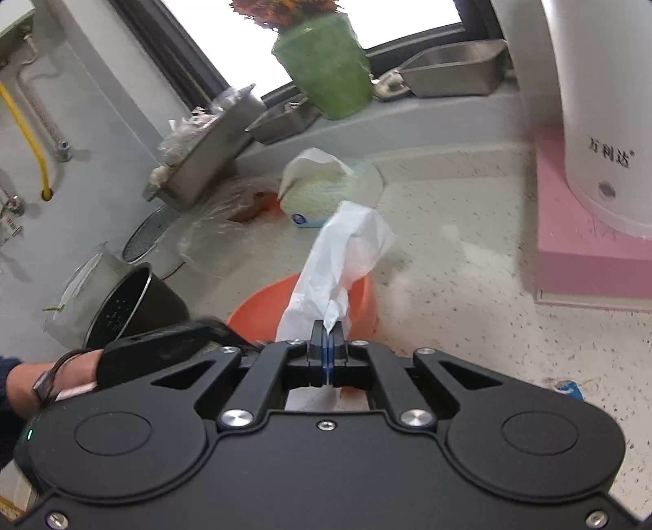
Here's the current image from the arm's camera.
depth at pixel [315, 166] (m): 0.364
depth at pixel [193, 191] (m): 0.553
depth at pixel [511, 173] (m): 0.315
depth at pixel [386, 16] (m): 0.410
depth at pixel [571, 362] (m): 0.169
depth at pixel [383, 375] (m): 0.073
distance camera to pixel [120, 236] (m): 0.732
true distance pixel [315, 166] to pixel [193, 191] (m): 0.317
